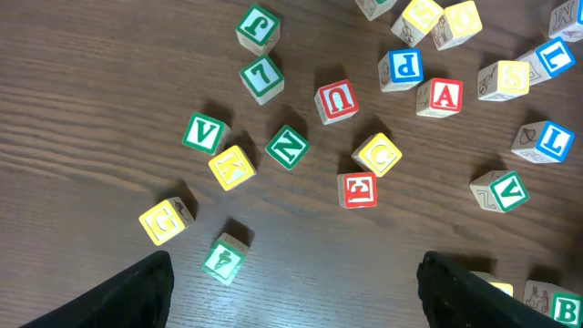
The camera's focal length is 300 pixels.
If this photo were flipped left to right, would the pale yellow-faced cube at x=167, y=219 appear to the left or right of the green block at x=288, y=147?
Right
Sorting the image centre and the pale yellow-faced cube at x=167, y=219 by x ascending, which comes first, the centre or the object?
The object
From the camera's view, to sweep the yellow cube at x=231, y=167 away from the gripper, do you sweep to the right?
No
